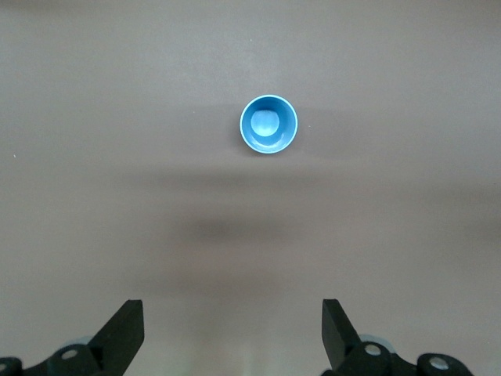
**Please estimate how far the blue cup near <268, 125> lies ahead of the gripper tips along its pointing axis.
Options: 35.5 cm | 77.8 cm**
35.5 cm

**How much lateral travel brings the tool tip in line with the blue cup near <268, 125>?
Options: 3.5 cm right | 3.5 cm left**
3.5 cm right

